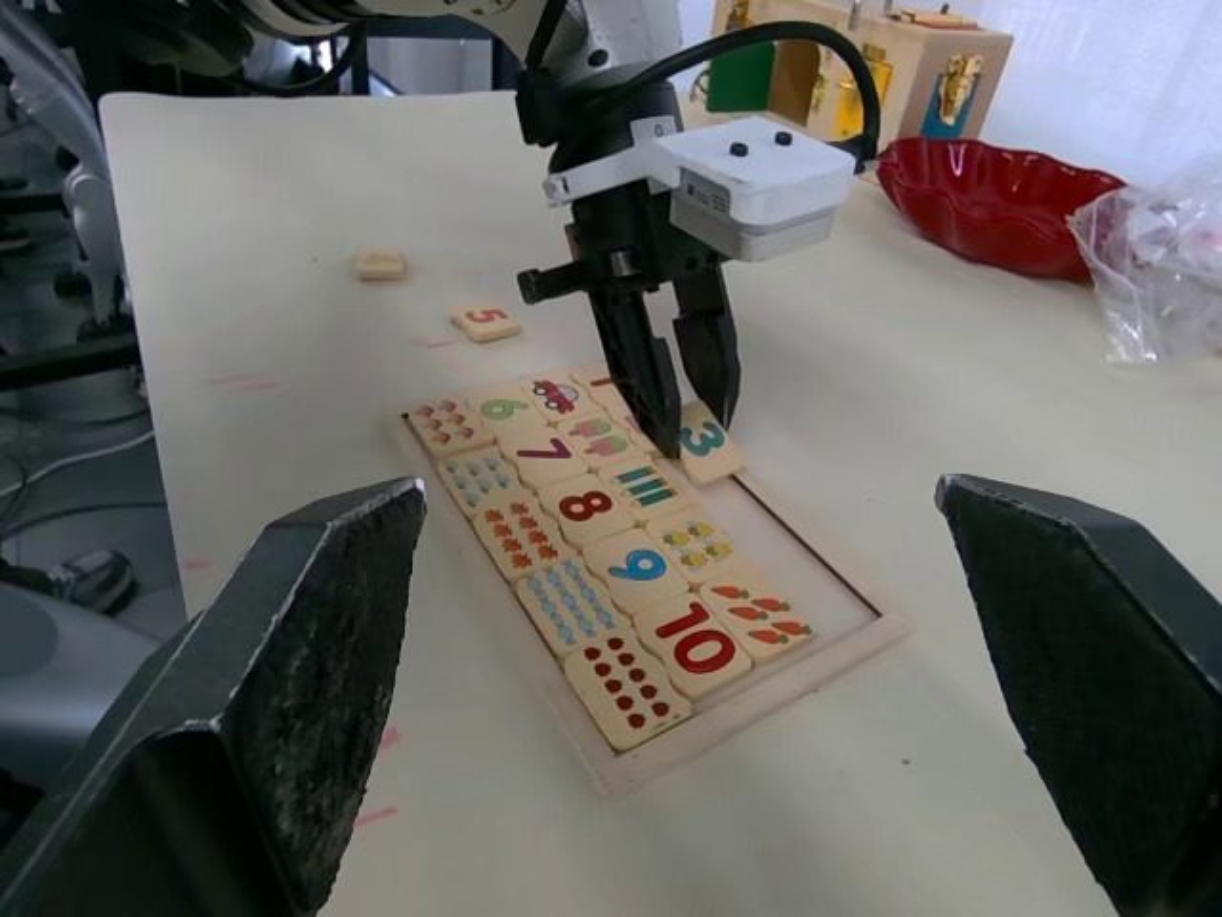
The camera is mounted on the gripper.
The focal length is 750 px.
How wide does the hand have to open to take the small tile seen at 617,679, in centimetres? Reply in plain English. The physical width of the small tile seen at 617,679 comes out to 2.8 cm.
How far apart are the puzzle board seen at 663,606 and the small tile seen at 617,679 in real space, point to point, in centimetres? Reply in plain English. The vector from the puzzle board seen at 663,606 to the small tile seen at 617,679 has a length of 3.4 cm.
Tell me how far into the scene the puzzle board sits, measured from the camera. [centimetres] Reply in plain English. Measured from the camera, the puzzle board is 25.8 cm away.
